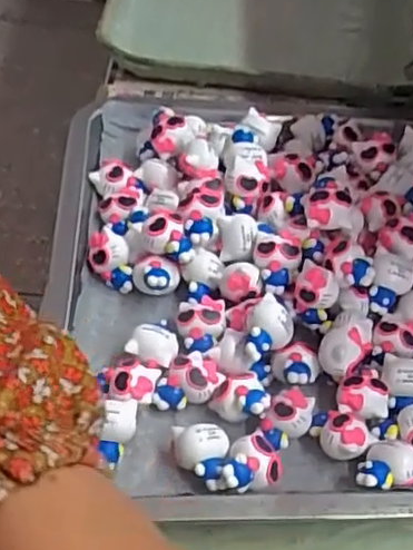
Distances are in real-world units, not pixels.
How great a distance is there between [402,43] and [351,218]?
0.24 metres

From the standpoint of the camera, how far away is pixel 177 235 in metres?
0.38

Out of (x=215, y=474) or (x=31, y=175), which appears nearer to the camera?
(x=215, y=474)

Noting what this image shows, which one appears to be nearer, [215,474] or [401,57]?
[215,474]

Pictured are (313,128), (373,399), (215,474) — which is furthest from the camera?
(313,128)

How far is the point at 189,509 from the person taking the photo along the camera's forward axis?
0.29 m

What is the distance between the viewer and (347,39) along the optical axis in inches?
23.33

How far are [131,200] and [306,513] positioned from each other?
0.701 feet

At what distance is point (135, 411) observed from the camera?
324 mm

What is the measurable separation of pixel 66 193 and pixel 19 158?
49.30 inches

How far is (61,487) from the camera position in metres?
0.22

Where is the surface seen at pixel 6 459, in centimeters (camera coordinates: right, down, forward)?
(-6.3, 5.9, 21.8)

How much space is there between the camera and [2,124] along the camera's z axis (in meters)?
1.75

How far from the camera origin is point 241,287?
374 millimetres

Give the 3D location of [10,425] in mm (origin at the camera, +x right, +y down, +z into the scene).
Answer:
(-64, 50, 225)

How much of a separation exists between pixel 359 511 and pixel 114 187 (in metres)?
0.24

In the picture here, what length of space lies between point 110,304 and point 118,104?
0.16 metres

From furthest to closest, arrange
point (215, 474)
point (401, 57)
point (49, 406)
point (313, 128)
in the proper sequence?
1. point (401, 57)
2. point (313, 128)
3. point (215, 474)
4. point (49, 406)

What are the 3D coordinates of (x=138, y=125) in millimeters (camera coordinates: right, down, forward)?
(-45, -99, 498)

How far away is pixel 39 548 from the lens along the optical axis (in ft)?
0.66

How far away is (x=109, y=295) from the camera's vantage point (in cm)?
39.8

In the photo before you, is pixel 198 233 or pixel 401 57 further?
pixel 401 57
